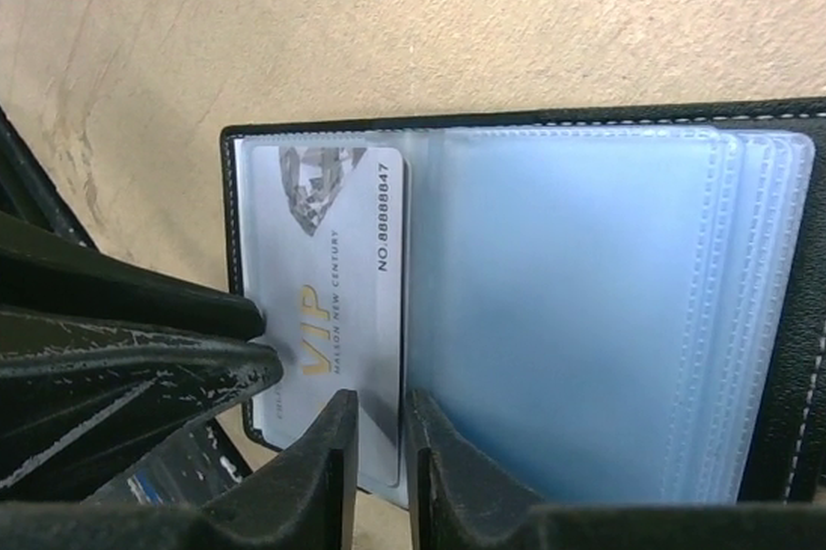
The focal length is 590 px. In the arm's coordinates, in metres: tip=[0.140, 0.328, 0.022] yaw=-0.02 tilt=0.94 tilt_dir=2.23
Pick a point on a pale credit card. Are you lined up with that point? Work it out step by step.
Pale credit card: at (320, 217)
Going straight down, the gripper lands at: (388, 398)
Offset right in the image ≈ -0.021 m
Offset up in the image ≈ 0.045 m
Image right, in the arm's axes = (cos(yaw), sin(yaw)) = (cos(-0.02), sin(-0.02)) = (1.000, -0.020)
Image up, in the arm's axes = (-sin(yaw), cos(yaw)) = (0.020, 1.000)
Move = offset right * image right + offset up * image up = -0.021 * (1.000, -0.020) + 0.045 * (0.020, 1.000) = (-0.020, 0.045) m
Goal = tip + move = (0.140, 0.328) + (-0.020, 0.045) = (0.120, 0.373) m
Length of the move = sqrt((-0.020)^2 + 0.045^2) = 0.049 m
Lined up (within 0.02 m)? 0.049 >= 0.02, so no
